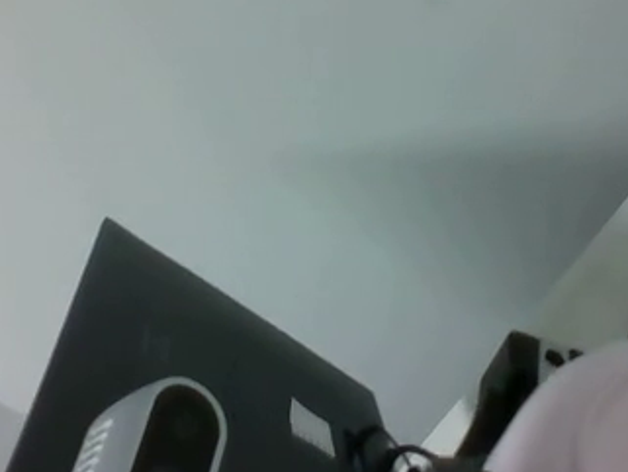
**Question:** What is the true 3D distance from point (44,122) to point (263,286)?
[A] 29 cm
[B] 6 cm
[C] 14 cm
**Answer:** [A] 29 cm

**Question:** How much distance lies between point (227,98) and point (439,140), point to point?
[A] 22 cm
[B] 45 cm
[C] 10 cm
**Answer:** [A] 22 cm

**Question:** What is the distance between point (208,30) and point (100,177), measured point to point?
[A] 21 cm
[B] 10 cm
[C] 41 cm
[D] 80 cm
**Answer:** [A] 21 cm

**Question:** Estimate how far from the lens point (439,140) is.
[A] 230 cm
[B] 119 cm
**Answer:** [B] 119 cm

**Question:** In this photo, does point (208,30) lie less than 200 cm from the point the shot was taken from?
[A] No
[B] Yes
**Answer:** [B] Yes

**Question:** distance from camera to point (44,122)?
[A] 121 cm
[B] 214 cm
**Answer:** [A] 121 cm

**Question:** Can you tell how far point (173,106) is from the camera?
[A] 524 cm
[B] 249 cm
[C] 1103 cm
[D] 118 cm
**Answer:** [D] 118 cm

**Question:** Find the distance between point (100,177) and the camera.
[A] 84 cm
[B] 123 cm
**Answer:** [B] 123 cm

